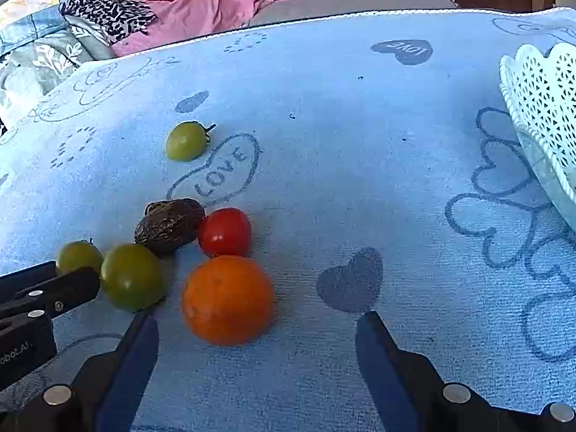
Of the orange at (228,296) and the dark wrinkled fruit at (169,223), the more remote from the camera is the dark wrinkled fruit.
The span of the orange at (228,296) from edge to edge is 1.5 inches.
The real-world distance between the pale blue lattice basket at (570,102) and the orange at (228,296) is approximately 9.5 inches.
The small red tomato at (225,232) is at a depth of 7.4 inches.
